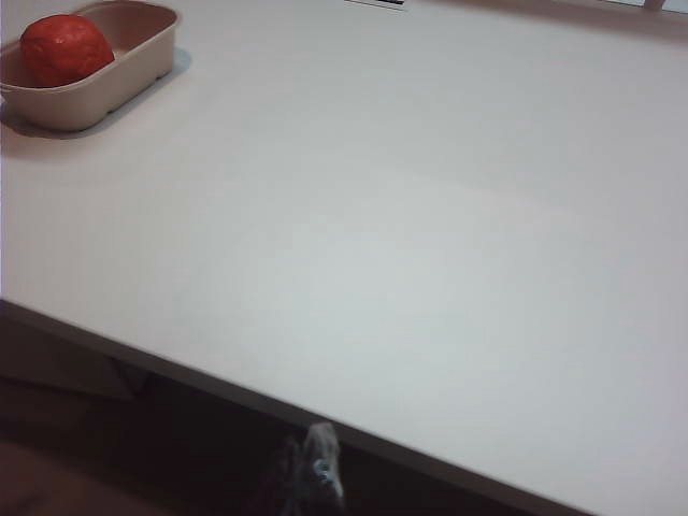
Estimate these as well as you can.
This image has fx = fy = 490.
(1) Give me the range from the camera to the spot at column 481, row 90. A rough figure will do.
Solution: Measured from the camera, the spot at column 481, row 90 is 52 cm away.
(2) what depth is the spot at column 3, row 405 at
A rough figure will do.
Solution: From the viewpoint of this photo, the spot at column 3, row 405 is 106 cm away.
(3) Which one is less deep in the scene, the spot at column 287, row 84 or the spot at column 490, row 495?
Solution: Between the spot at column 287, row 84 and the spot at column 490, row 495, the lens is nearest to the spot at column 490, row 495.
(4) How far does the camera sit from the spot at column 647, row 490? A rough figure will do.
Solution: Relative to the camera, the spot at column 647, row 490 sits at a depth of 25 cm.
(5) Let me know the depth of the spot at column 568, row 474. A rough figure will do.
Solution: From the viewpoint of this photo, the spot at column 568, row 474 is 25 cm away.
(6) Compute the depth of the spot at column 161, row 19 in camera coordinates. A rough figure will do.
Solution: The spot at column 161, row 19 has a depth from the camera of 51 cm.
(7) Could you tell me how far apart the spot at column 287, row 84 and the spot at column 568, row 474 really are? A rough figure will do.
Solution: Taking depth into account, the spot at column 287, row 84 and the spot at column 568, row 474 are 43 cm apart.
